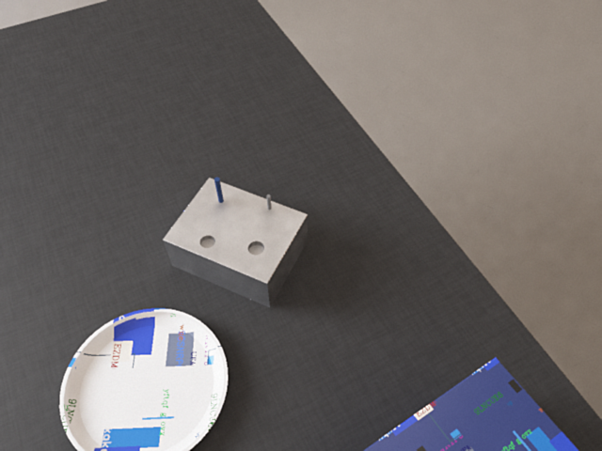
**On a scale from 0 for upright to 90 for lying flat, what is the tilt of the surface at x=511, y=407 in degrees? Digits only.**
90

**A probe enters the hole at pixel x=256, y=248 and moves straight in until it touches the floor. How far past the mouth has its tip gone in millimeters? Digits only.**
7

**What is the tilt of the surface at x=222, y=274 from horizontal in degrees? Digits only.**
90

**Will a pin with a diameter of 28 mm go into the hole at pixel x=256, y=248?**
no

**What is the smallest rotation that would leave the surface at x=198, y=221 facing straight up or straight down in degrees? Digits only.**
0

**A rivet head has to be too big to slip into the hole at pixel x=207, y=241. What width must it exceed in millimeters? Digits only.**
16

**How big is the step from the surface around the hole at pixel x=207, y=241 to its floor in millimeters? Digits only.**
6

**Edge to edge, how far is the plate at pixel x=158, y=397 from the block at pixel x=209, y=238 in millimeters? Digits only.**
47

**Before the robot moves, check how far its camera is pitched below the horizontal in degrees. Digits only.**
54

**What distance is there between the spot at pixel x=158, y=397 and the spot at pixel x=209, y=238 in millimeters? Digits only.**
159

